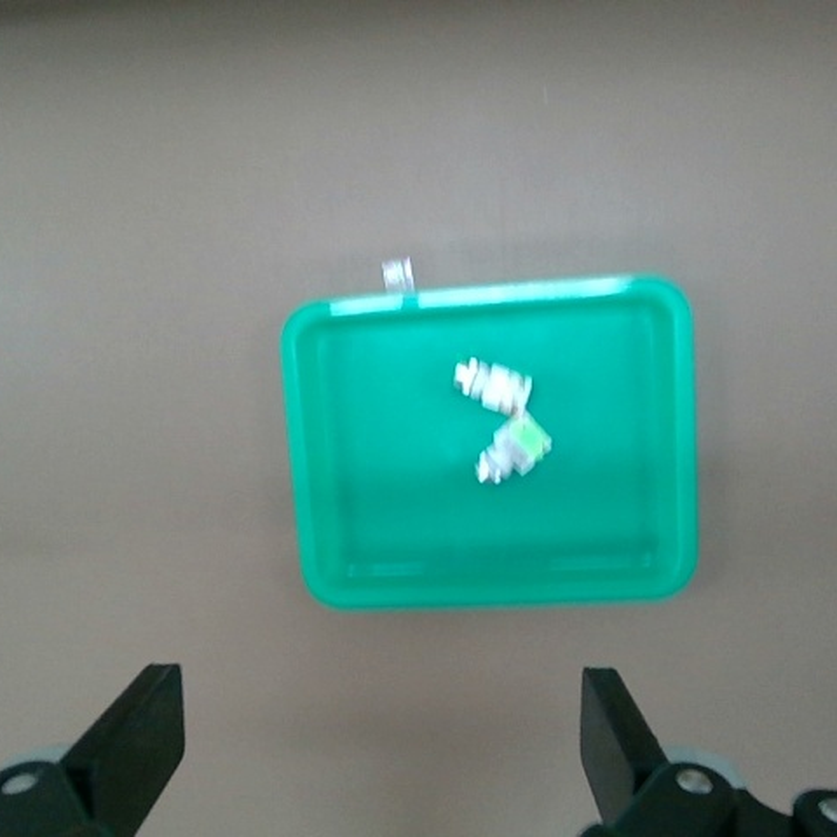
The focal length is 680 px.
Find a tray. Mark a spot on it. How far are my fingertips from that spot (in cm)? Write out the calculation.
Where the fingertips would meet: pixel (385, 681), depth ≈ 16.4 cm
Tray: pixel (370, 506), depth ≈ 60.0 cm
Ahead = object depth - fingertip depth = 60.0 - 16.4 = 43.6 cm
Right of the fingertips ≈ -4.0 cm
Down from the fingertips ≈ 0.9 cm
Distance = √(ahead² + right² + down²) = √(43.6² + (-4.0)² + 0.9²) = 43.8 cm
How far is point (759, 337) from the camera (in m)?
0.553
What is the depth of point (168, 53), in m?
0.568
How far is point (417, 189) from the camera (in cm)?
56.4
